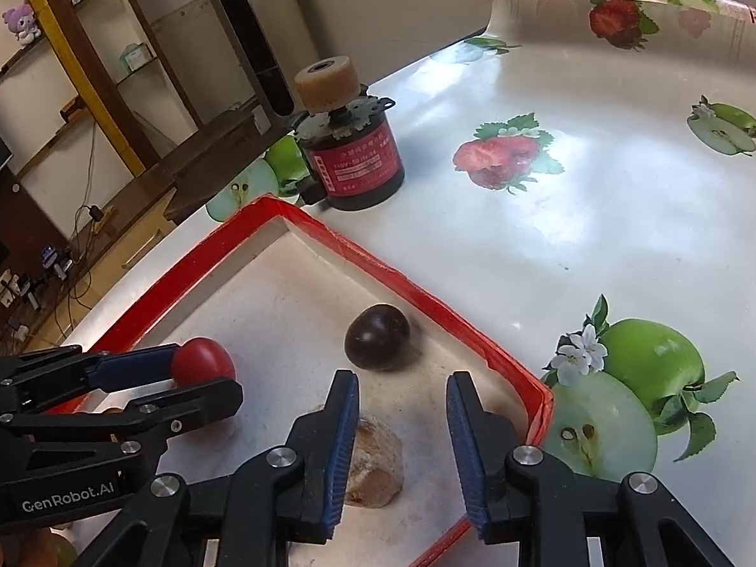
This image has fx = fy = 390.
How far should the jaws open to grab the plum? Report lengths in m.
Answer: 0.027 m
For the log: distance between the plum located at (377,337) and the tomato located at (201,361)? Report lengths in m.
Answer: 0.085 m
